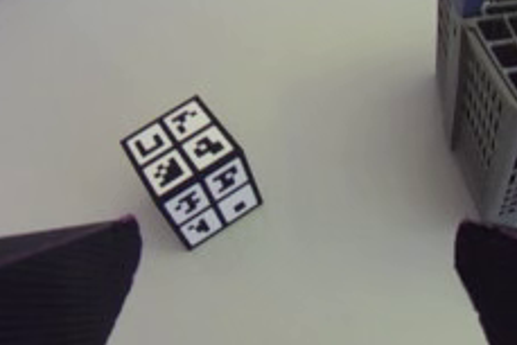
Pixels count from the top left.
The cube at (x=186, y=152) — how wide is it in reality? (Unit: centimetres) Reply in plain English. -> A gripper closing on the cube at (x=186, y=152) needs an opening of about 5.8 cm.
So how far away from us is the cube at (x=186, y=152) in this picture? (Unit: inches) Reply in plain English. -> From the lens, the cube at (x=186, y=152) is about 11.8 in away.
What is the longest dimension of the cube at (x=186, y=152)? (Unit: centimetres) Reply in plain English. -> Judging from the image, the cube at (x=186, y=152) is about 8.2 cm long.
